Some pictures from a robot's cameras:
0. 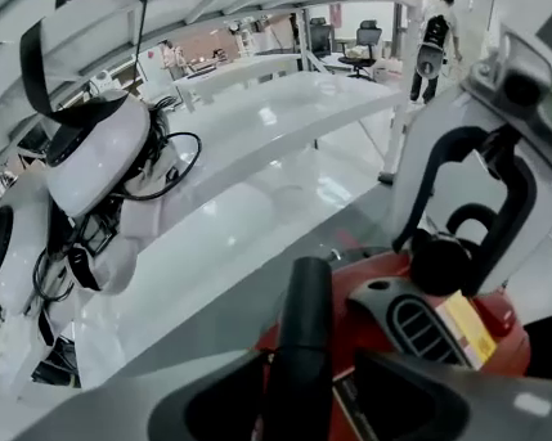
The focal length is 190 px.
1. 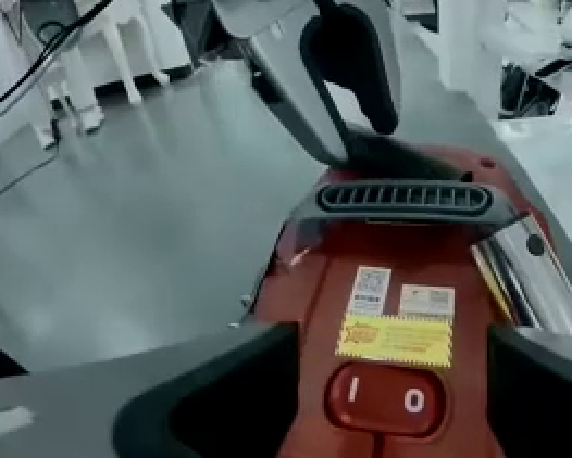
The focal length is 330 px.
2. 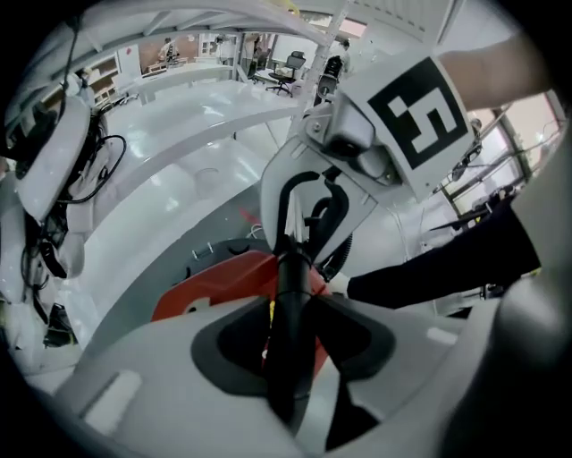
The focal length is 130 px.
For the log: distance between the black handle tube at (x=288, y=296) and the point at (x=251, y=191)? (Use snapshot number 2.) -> Just about 67.2 centimetres.
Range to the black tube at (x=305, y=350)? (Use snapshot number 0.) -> Roughly 7.5 centimetres from the viewpoint.
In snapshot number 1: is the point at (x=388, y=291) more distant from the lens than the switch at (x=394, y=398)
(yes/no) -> Yes.
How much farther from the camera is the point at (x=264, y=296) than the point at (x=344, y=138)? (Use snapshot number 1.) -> Depth difference is 3.4 centimetres.
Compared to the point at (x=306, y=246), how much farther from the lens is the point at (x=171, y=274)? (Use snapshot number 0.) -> Looks like 18.9 centimetres.
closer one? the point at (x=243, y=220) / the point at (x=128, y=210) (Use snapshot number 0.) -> The point at (x=128, y=210) is nearer.
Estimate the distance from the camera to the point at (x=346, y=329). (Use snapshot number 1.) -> 18.4 centimetres, roughly.
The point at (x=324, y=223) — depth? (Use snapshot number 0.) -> Maybe 71.5 centimetres.
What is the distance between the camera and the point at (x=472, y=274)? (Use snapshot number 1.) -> 17.2 centimetres.
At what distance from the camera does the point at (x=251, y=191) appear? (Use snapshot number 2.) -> Close to 68.8 centimetres.
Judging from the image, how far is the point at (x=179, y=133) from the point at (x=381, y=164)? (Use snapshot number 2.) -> Estimated: 50.3 centimetres.
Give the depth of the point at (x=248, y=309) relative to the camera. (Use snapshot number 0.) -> Roughly 55.6 centimetres from the viewpoint.
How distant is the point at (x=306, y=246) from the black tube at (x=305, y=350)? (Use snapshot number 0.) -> roughly 59.5 centimetres
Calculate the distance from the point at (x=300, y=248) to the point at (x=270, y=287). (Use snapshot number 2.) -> approx 6.0 centimetres
